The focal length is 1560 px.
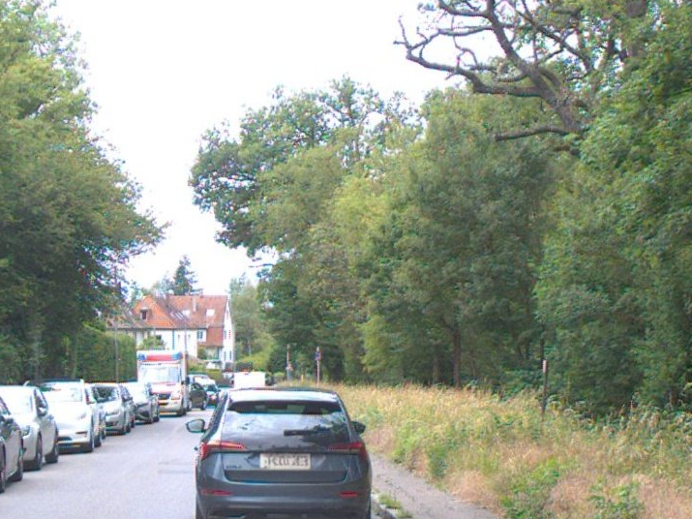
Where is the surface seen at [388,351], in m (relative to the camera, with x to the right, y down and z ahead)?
(1.84, 3.83, 68.11)

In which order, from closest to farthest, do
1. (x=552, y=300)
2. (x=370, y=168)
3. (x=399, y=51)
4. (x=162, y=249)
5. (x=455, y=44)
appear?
(x=552, y=300) < (x=399, y=51) < (x=455, y=44) < (x=162, y=249) < (x=370, y=168)

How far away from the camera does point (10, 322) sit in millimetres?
48089

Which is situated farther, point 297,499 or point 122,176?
point 122,176

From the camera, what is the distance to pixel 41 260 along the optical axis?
46.0 m

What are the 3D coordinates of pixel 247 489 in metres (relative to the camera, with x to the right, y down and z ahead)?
(-0.89, 1.97, 13.98)

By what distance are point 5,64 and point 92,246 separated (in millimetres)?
6435

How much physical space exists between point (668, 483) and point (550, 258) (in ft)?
77.7

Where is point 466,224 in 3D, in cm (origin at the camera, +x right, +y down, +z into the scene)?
(329, -90, 4311)

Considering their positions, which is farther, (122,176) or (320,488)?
(122,176)

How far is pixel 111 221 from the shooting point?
4834 cm

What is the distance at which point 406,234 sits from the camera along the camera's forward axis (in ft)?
145

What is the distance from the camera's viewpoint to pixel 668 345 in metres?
28.7

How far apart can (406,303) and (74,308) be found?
11.6 m

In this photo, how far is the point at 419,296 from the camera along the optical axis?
43.6 metres

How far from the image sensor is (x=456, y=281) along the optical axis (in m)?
42.4

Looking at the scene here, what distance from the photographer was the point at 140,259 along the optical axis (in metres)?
51.4

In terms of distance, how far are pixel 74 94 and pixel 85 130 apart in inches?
91.6

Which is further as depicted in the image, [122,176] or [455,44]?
[122,176]

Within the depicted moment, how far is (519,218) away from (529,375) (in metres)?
4.09

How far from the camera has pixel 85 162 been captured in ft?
164

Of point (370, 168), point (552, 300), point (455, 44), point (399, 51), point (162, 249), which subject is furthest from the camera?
point (370, 168)

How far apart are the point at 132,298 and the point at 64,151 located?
8978mm
